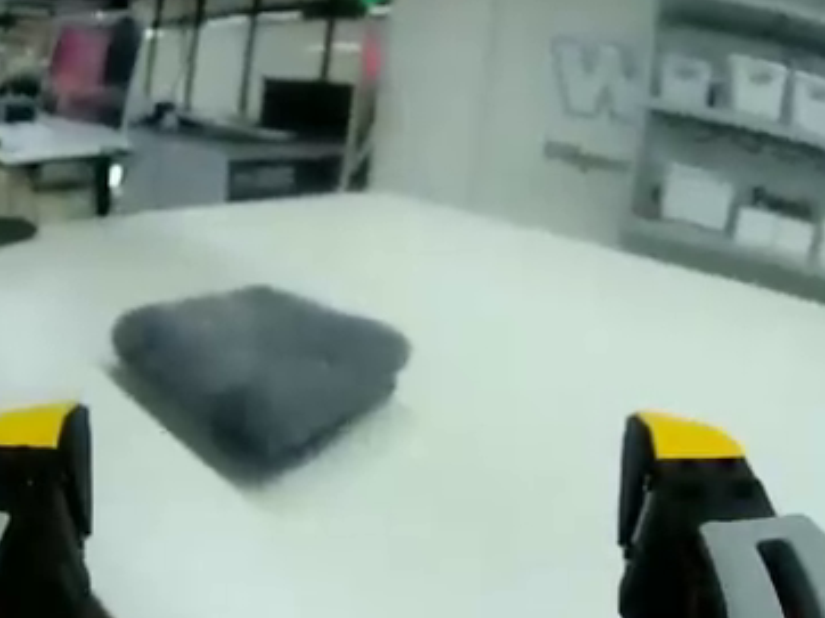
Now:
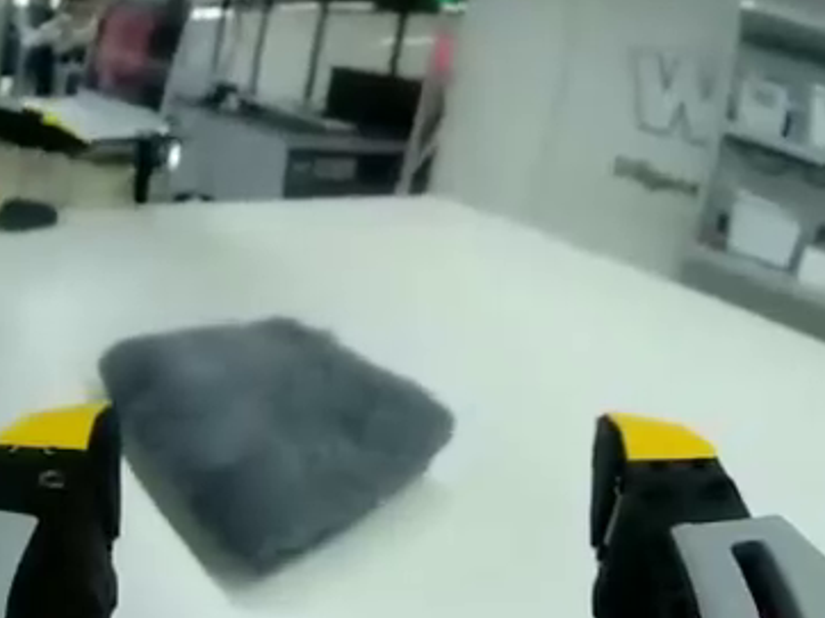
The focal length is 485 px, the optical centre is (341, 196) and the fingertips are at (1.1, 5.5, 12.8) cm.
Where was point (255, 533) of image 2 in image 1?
[261, 435]
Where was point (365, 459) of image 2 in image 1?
[342, 378]
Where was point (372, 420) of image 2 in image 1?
[344, 351]
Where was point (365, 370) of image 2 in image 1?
[333, 317]
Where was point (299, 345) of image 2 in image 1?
[275, 303]
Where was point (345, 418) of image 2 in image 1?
[321, 351]
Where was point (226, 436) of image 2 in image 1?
[226, 370]
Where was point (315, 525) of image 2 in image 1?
[310, 426]
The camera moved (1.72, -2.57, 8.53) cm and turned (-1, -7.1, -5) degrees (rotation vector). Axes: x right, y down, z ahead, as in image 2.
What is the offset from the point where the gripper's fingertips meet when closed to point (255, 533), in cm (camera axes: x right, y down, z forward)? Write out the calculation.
Match in image 1: (261, 435)
Lens distortion: too large to triangulate
Depth by eye ≈ 19.5 cm
Right of the camera ≈ -4.3 cm
Down from the camera ≈ 16.7 cm
Offset = (right, down, depth) - fingertips = (-4.3, 16.7, 19.5) - (1.1, 5.5, 12.8) = (-5.4, 11.2, 6.7) cm
If I closed now, would that point be between the fingertips? no
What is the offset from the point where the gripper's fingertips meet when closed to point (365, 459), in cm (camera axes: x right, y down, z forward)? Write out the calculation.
Match in image 1: (342, 378)
Lens distortion: too large to triangulate
Depth by eye ≈ 25.4 cm
Right of the camera ≈ 1.4 cm
Down from the camera ≈ 15.4 cm
Offset = (right, down, depth) - fingertips = (1.4, 15.4, 25.4) - (1.1, 5.5, 12.8) = (0.3, 9.9, 12.6) cm
If I closed now, would that point be between the fingertips? no
